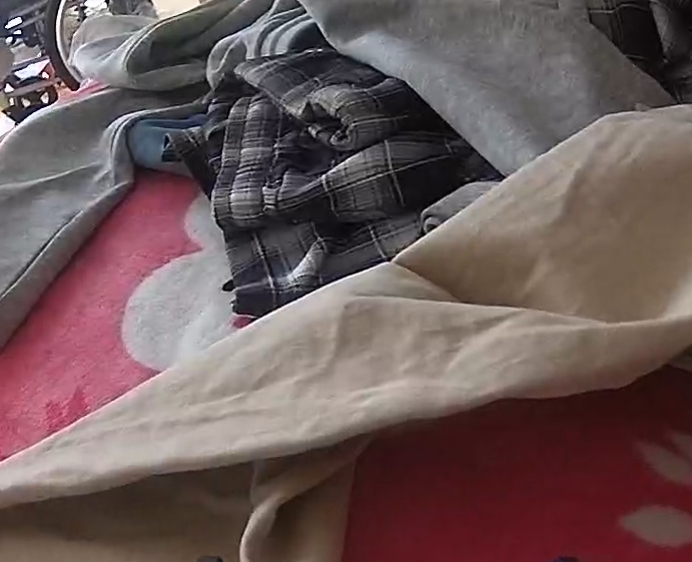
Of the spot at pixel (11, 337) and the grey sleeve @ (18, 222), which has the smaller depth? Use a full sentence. Between the spot at pixel (11, 337) and the grey sleeve @ (18, 222), the one that comes first in depth is the spot at pixel (11, 337).
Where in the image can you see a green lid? I don't see any green lid in this image.
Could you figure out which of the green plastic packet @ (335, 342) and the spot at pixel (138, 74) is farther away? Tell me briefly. I don't see a green plastic packet.
